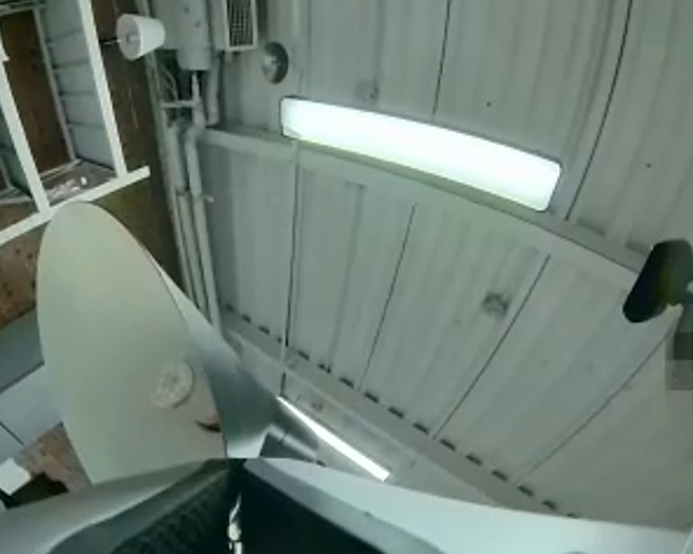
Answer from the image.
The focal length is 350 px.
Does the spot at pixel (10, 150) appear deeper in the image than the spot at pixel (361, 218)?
no
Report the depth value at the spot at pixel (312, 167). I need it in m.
1.91
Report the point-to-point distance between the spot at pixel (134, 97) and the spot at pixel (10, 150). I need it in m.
1.01
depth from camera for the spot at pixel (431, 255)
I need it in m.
2.06
